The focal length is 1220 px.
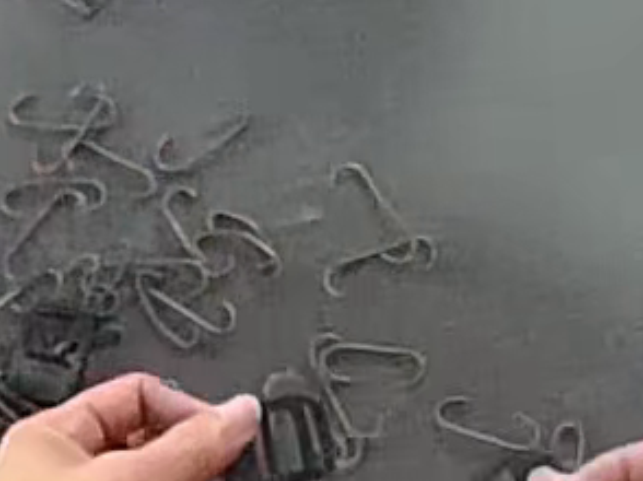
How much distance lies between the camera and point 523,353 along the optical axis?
1.617 ft

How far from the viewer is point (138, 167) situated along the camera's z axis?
1.667 feet

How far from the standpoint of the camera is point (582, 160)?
523mm

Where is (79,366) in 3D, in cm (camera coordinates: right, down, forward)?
(-9.6, 5.0, 49.2)

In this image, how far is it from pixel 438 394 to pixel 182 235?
12.3 cm

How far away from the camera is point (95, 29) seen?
518mm

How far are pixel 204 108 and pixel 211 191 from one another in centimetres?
3.5

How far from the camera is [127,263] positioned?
19.72 inches

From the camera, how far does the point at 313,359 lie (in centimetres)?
49.1

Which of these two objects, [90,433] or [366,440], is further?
[366,440]

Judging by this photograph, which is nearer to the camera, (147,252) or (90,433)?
(90,433)

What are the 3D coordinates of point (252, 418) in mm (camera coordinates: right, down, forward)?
(-22, 58, 403)

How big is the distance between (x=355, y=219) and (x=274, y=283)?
4.2 cm

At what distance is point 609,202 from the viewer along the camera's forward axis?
1.698ft

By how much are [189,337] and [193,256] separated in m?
0.03

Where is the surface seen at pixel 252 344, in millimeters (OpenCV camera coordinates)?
(-28, 42, 493)

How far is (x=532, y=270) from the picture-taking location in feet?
1.66

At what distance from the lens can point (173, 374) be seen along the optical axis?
49.1 centimetres

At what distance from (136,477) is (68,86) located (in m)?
0.21

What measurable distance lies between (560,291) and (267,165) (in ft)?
0.43
